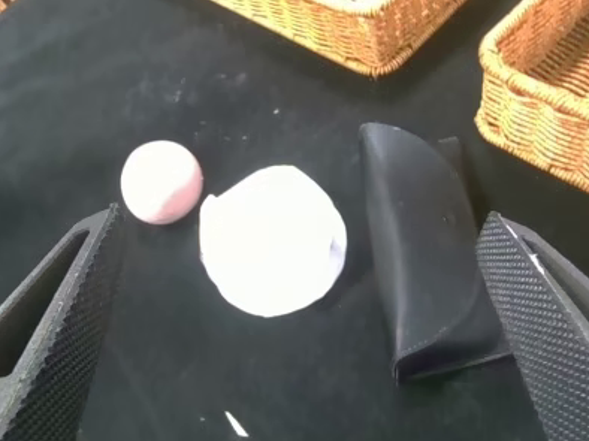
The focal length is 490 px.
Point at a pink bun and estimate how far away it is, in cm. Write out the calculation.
Position in the image: (160, 181)
Edge pixels: (161, 141), (161, 224)
Apparent size = 224 − 141 = 83 px
Physical size ≈ 6.9 cm
Distance from the camera = focal length × physical size / apparent size = 490 × 6.9 / 83 = 40.7 cm
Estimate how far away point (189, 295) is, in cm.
37.3
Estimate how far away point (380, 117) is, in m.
0.393
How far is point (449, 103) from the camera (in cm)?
37.7
